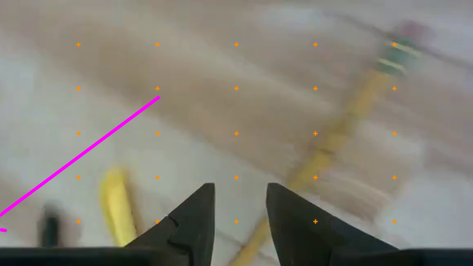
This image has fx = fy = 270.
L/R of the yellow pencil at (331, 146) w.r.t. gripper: right
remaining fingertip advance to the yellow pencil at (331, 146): 0.9 inches
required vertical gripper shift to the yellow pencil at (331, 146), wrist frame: up: 0.5 inches
